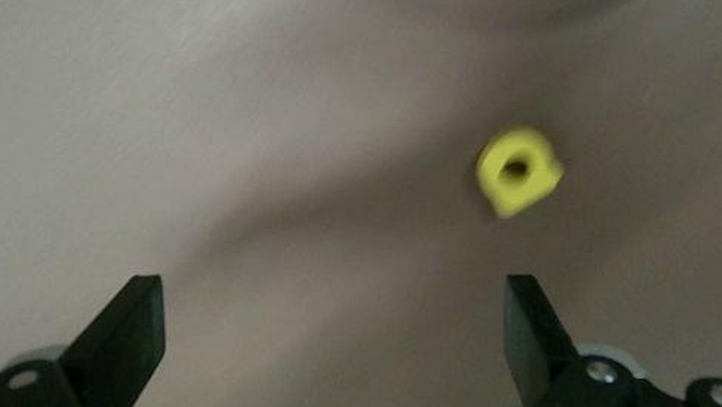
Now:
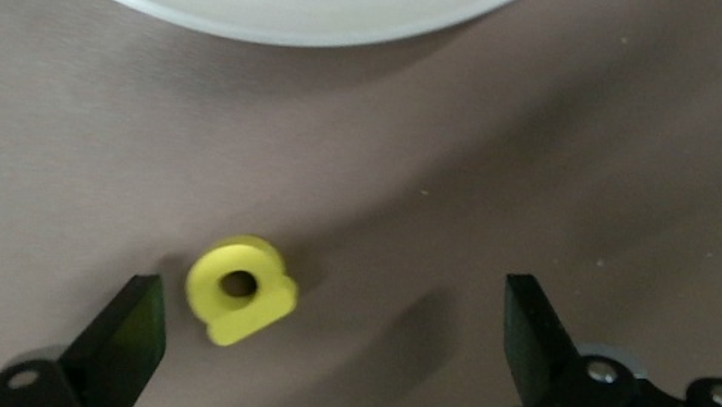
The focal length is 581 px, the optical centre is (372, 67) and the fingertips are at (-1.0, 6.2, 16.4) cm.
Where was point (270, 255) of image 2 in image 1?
[543, 141]
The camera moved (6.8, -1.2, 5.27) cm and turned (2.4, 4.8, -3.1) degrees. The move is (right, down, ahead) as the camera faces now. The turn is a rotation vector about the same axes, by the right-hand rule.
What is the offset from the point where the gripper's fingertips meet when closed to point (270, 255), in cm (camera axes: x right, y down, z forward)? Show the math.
Same point in image 1: (543, 141)
Lens distortion: small
Corrected for the turn = (543, 141) rotated by (-2.4, -4.8, 3.1) degrees = (487, 172)
Shift in x = 487 − 270 = 217 px
Pixels from centre = 487 − 372 = 115 px
Depth = (focal length × move right − pixels from centre × move ahead) / shift = (581 × 6.8 − 115 × 5.27) / 217 = (3950.8 − 606.05) / 217 = 3344.75 / 217 = 15.4 cm
Right of the camera = (x − centre x) × depth / focal length = (270 − 372) × 15.4 / 581 = -2.7 cm
Down from the camera = (y − centre y) × depth / focal length = (255 − 67) × 15.4 / 581 = 5.0 cm
Offset = (right, down, depth) − fingertips = (-2.7, 5.0, 15.4) − (-1.0, 6.2, 16.4) = (-1.7, -1.2, -1.0) cm
Would closing now pinch that exact spot? maybe
